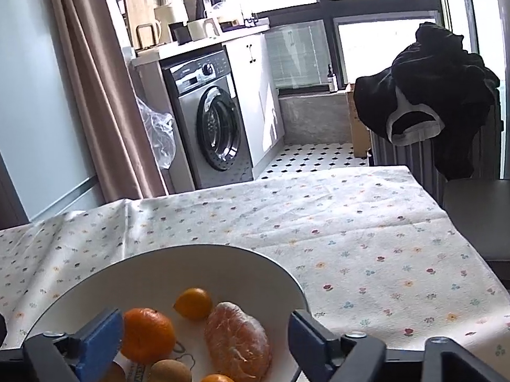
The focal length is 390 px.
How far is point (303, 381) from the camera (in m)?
0.223
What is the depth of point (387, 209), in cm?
37.7
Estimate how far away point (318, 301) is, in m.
0.289
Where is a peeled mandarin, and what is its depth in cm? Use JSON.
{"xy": [237, 345], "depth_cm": 23.7}
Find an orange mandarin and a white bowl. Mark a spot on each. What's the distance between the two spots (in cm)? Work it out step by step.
Orange mandarin: pixel (147, 333), depth ≈ 25.4 cm
White bowl: pixel (245, 263), depth ≈ 30.0 cm
Difference in the image plane ≈ 8.2 cm
Depth difference = 30.0 − 25.4 = 4.6 cm
Distance = √(difference in the image plane² + depth difference²) = √(8.2² + 4.6²) = 9.4 cm
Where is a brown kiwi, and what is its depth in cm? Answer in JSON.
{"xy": [169, 379], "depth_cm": 23.0}
